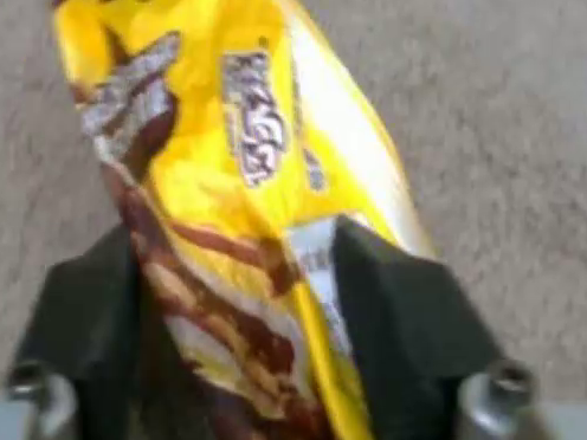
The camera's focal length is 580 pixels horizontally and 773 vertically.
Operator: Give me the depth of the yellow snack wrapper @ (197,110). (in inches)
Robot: 4.9in
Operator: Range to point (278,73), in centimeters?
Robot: 12.9cm
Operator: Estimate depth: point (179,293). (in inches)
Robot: 4.4in
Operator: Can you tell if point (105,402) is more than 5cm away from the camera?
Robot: yes
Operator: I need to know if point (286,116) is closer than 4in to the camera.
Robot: no
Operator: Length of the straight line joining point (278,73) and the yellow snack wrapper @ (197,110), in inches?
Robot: 0.7in
